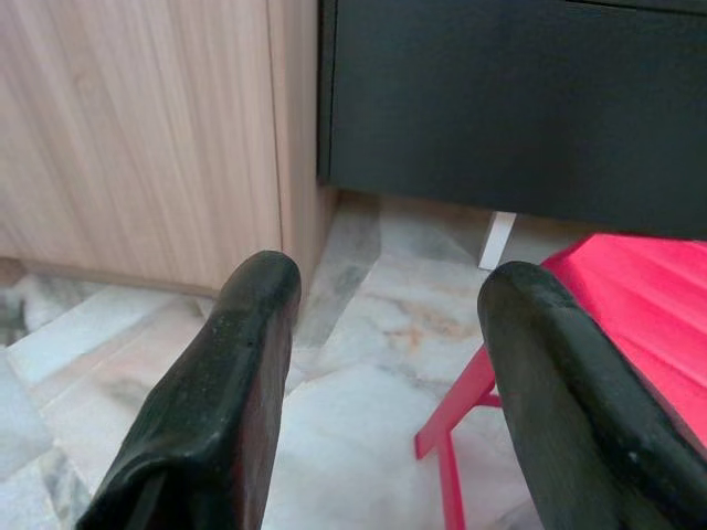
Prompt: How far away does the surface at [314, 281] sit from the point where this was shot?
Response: Estimated at 36.2in.

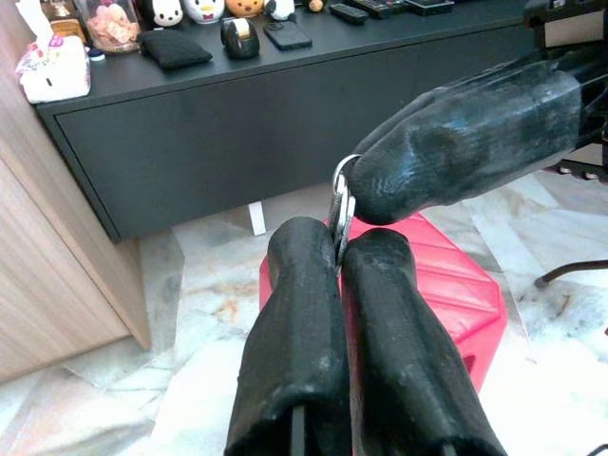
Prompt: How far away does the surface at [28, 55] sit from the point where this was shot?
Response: Estimated at 25.4in.

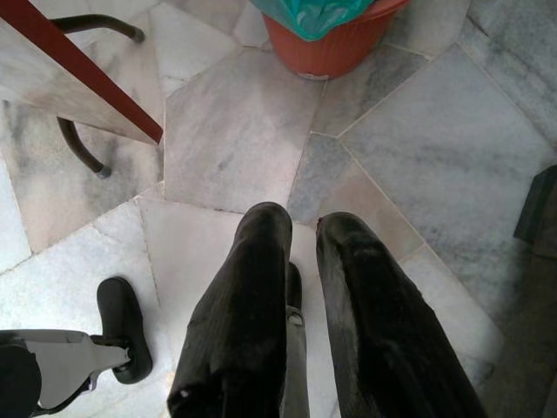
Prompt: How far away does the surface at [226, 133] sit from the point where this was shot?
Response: Estimated at 26.4in.

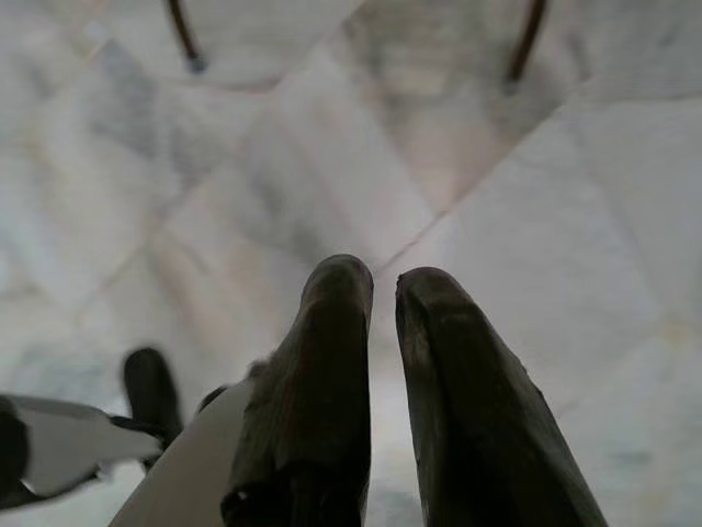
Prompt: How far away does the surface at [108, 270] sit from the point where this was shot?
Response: Estimated at 27.2in.

